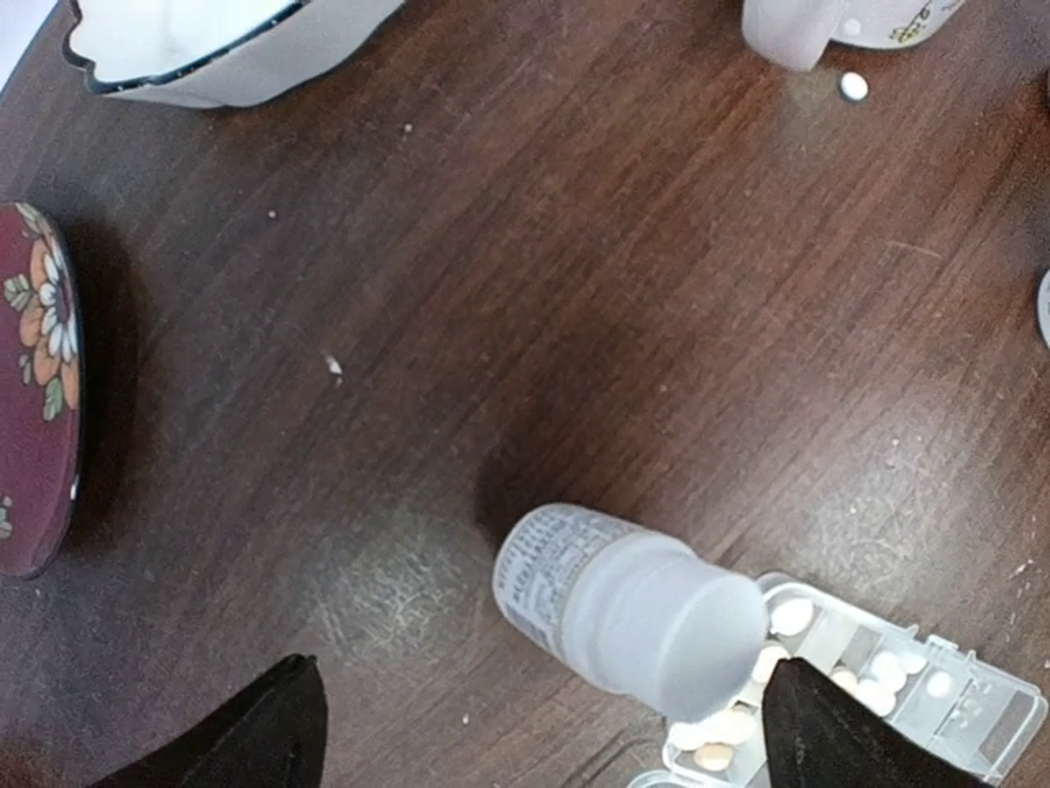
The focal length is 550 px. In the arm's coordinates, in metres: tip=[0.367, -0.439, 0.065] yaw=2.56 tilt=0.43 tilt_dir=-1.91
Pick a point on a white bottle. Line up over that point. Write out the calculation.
White bottle: pixel (661, 627)
Where the gripper would land: (550, 676)
Error right in the image ≈ 0.019 m
Error up in the image ≈ 0.018 m
Image right, in the arm's axes = (cos(yaw), sin(yaw)) = (cos(2.56), sin(2.56)) = (-0.836, 0.549)
Image up, in the arm's axes = (-sin(yaw), cos(yaw)) = (-0.549, -0.836)
Move = error right × image right + error up × image up = 0.019 × (-0.836, 0.549) + 0.018 × (-0.549, -0.836) = (-0.026, -0.005) m
Goal = tip + move = (0.367, -0.439) + (-0.026, -0.005) = (0.341, -0.444) m
Length of the move = √((-0.026)² + (-0.005)²) = 0.026 m
Lined up already (within 0.02 m)? 0.026 ≥ 0.02, so no
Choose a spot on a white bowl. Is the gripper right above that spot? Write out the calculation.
White bowl: pixel (187, 53)
Where the gripper would land: (550, 676)
Error right in the image ≈ -0.128 m
Error up in the image ≈ 0.177 m
Image right, in the arm's axes = (cos(yaw), sin(yaw)) = (cos(2.56), sin(2.56)) = (-0.836, 0.549)
Image up, in the arm's axes = (-sin(yaw), cos(yaw)) = (-0.549, -0.836)
Move = error right × image right + error up × image up = -0.128 × (-0.836, 0.549) + 0.177 × (-0.549, -0.836) = (0.010, -0.218) m
Goal = tip + move = (0.367, -0.439) + (0.010, -0.218) = (0.377, -0.657) m
Length of the move = √(0.010² + (-0.218)²) = 0.218 m
Lined up (within 0.02 m)? 0.218 ≥ 0.02, so no
